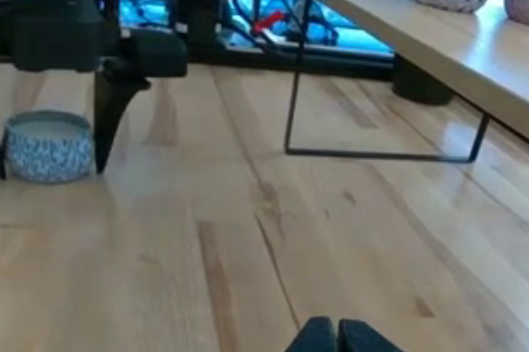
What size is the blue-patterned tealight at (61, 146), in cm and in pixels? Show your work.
Real size ≈ 5.5 cm
Opposite edges: (6, 146), (91, 146)
Apparent size = 91 - 6 = 85 px
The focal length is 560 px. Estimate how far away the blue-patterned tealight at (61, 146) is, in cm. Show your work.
Depth = focal length * real size / apparent size = 560 * 5.5 / 85 = 36.2 cm
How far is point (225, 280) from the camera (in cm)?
33.0
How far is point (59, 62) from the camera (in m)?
0.317
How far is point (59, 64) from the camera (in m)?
0.317
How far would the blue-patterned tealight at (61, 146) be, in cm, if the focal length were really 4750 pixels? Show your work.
Depth = focal length * real size / apparent size = 4750 * 5.5 / 85 = 307.4 cm
